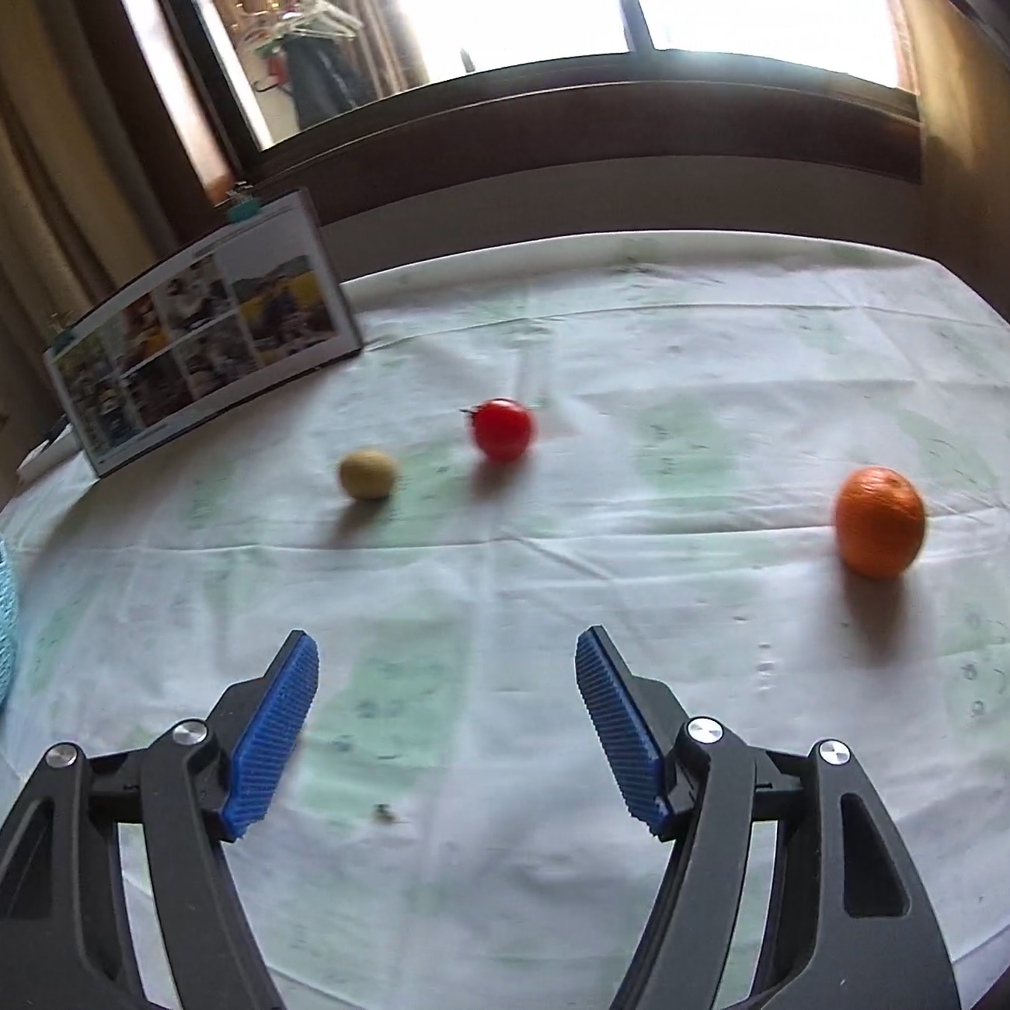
| gripper opening for the yellow-green fruit | 2.8 centimeters |
| the tomato z distance from camera | 20.5 centimeters |
| range to the yellow-green fruit | 21.4 centimeters |
